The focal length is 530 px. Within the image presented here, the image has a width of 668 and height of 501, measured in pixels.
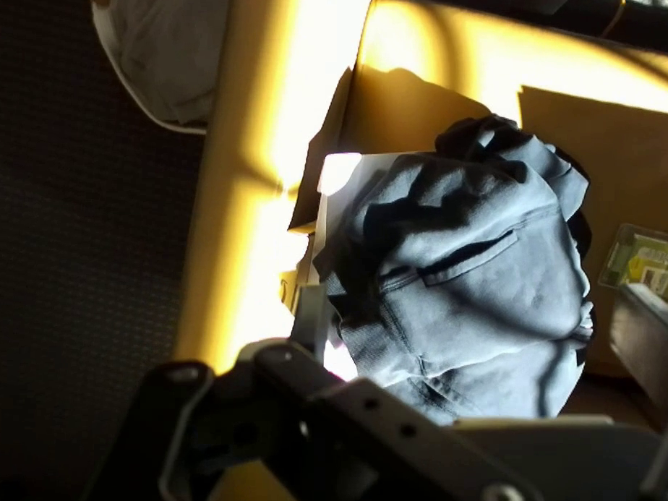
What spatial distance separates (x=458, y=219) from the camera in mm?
519

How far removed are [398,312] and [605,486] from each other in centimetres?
42.1

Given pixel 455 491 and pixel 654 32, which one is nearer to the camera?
pixel 455 491

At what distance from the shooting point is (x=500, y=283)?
1.793ft

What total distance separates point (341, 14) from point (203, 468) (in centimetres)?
58.7

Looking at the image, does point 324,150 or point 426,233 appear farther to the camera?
point 324,150

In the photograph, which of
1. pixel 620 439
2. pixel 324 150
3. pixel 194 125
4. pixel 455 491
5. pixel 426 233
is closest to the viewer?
pixel 455 491

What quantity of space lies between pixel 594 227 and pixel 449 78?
0.950 ft

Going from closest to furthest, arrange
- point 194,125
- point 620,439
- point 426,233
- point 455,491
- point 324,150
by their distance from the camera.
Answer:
point 455,491 < point 620,439 < point 426,233 < point 324,150 < point 194,125

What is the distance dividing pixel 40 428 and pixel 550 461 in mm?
1717

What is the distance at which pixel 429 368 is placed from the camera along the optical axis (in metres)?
0.52

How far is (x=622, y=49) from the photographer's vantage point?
680mm

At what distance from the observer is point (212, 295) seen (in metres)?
0.65

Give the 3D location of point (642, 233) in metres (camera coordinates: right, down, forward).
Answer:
(0.431, -0.024, 0.711)

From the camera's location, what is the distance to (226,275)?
638 millimetres

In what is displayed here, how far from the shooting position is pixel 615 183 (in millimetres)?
704

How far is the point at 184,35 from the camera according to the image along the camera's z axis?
32.33 inches

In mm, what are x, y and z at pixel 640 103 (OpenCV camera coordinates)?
(405, -195, 674)

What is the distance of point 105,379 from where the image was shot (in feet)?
4.75

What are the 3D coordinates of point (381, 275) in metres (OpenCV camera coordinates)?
(0.046, 0.024, 0.506)

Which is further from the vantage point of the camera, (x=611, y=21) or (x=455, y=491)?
(x=611, y=21)

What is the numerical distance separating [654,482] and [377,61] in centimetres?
71.5

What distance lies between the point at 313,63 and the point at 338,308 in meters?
0.25
